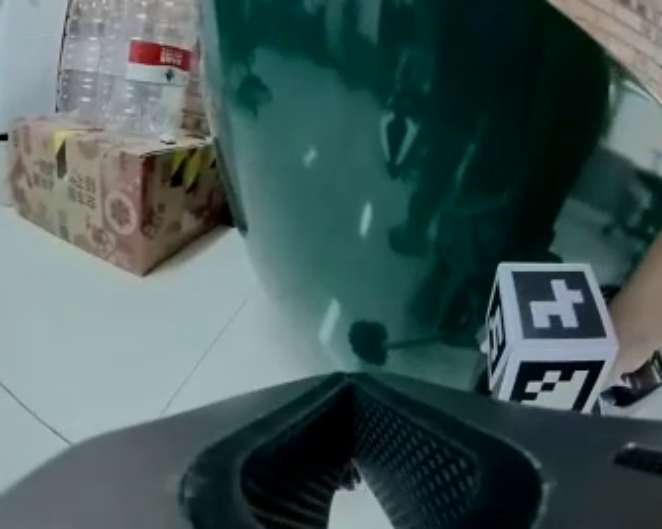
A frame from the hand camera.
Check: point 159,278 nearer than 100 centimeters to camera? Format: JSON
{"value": true}
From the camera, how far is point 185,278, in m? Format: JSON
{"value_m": 0.732}
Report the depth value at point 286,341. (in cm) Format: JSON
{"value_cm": 64.1}
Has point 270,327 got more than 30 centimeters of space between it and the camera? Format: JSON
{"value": true}
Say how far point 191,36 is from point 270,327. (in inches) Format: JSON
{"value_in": 31.1}
